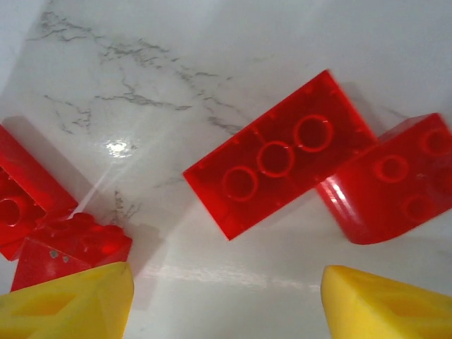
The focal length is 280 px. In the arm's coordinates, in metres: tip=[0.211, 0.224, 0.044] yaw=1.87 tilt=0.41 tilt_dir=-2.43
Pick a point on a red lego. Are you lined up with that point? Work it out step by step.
Red lego: pixel (291, 148)
Going straight down, the gripper lands at: (241, 246)
Offset right in the image ≈ 0.021 m
Offset up in the image ≈ 0.044 m
Image right, in the arm's axes = (cos(yaw), sin(yaw)) = (cos(1.87), sin(1.87)) = (-0.295, 0.956)
Image up, in the arm's axes = (-sin(yaw), cos(yaw)) = (-0.956, -0.295)
Move = offset right × image right + offset up × image up = 0.021 × (-0.295, 0.956) + 0.044 × (-0.956, -0.295) = (-0.048, 0.007) m
Goal = tip + move = (0.211, 0.224) + (-0.048, 0.007) = (0.163, 0.231) m
Distance to move = √((-0.048)² + 0.007²) = 0.049 m
Lined up (within 0.02 m)? 0.049 ≥ 0.02, so no
